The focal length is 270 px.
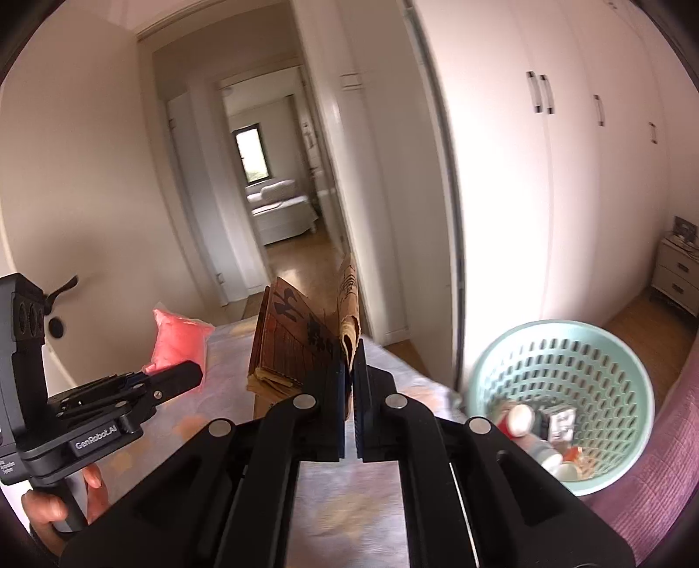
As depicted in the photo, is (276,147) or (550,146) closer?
(550,146)

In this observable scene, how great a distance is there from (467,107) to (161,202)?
3.831 feet

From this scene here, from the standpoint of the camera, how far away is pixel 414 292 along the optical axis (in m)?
1.117

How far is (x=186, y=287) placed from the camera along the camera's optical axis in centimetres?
105.7

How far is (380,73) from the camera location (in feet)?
2.250

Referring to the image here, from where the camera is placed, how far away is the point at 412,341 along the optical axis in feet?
4.458

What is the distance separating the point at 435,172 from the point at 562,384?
1.801 feet

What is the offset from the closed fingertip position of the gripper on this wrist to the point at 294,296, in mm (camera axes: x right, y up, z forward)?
(-32, 28, 23)

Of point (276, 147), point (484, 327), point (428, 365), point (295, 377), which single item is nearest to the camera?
point (295, 377)

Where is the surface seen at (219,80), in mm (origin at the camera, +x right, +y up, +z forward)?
(-1128, 1767, 1665)

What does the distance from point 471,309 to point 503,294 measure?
118mm

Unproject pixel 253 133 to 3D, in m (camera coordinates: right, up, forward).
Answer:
(-1.810, 2.824, 4.350)

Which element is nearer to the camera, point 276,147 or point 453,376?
point 453,376

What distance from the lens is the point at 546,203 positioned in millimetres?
595

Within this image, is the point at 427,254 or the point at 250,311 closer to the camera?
the point at 427,254

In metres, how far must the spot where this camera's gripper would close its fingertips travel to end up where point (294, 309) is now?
0.040

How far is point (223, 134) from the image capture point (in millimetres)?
1888

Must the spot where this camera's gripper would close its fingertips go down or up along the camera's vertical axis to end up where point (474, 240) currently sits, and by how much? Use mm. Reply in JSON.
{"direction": "up", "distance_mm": 138}

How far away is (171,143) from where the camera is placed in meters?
1.688

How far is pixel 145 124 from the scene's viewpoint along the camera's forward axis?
77.0 cm

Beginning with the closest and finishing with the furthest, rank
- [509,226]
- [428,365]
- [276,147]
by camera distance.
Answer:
1. [509,226]
2. [428,365]
3. [276,147]

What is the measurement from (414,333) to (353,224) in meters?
0.604

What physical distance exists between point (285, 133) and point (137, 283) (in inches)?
183.21

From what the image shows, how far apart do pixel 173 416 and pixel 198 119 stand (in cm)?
234.4

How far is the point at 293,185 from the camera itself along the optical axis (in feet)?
14.535

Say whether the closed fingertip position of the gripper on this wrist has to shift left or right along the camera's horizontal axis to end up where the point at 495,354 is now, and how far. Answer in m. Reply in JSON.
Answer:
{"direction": "right", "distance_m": 0.188}

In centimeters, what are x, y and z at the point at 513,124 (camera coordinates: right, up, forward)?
(40.5, 38.9, 48.9)
